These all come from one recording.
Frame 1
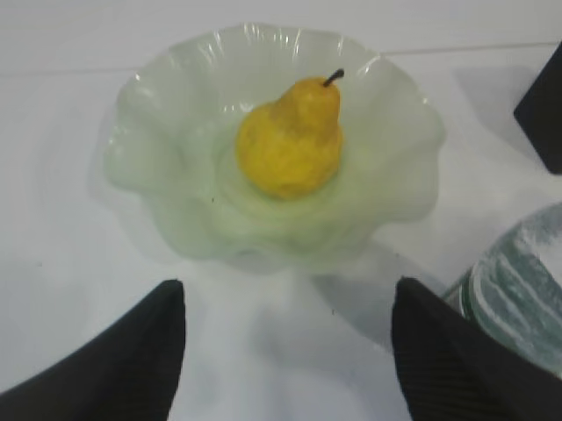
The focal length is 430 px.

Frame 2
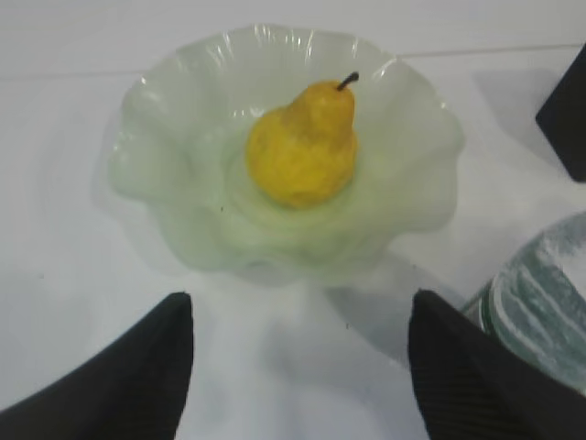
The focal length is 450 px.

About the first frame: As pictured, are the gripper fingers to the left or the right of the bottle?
left
